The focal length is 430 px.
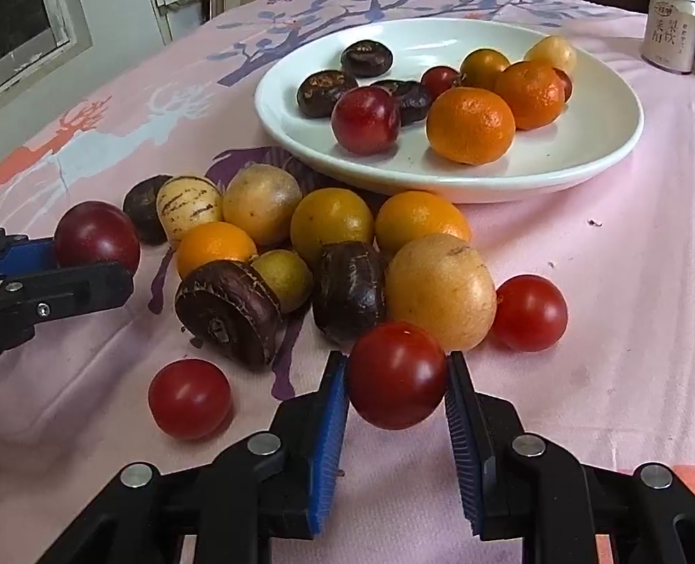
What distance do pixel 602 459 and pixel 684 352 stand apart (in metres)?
0.062

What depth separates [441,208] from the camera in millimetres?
171

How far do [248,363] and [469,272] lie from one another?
89 millimetres

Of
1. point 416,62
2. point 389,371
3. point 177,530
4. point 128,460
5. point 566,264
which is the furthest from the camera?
point 416,62

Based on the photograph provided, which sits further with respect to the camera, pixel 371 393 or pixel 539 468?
pixel 371 393

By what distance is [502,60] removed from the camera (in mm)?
250

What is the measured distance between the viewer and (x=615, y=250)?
0.580 feet

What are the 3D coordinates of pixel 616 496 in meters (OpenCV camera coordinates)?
(0.051, 0.043, 0.064)

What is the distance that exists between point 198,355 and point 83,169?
0.770ft

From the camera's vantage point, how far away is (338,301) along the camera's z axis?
0.146 meters

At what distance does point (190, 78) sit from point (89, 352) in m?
0.327

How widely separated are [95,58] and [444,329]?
1.457 metres

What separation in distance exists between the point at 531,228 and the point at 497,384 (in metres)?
0.087

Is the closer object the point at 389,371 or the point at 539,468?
the point at 539,468

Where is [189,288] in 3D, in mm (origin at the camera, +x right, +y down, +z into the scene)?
(-59, 3, 152)

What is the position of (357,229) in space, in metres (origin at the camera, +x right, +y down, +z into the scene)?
(0.004, -0.021, 0.174)

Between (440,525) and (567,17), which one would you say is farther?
(567,17)

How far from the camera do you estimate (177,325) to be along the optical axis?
189 millimetres

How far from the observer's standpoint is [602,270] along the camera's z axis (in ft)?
0.560

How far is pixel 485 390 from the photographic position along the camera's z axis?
0.145m

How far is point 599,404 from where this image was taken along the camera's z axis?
5.10 inches

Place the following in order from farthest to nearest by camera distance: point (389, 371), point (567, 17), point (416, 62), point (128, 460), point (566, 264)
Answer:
point (567, 17) > point (416, 62) > point (566, 264) > point (128, 460) > point (389, 371)

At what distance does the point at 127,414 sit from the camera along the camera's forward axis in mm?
158
